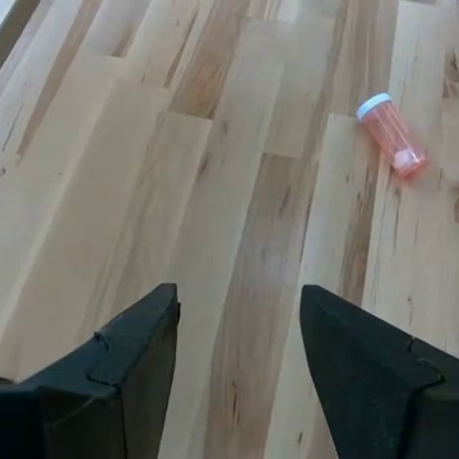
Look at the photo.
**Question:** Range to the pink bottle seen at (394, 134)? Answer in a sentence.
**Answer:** Seen from the camera, the pink bottle seen at (394, 134) lies at a depth of 302 mm.

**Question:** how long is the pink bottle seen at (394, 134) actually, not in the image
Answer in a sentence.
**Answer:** The estimate for the length of the pink bottle seen at (394, 134) is 65 mm.

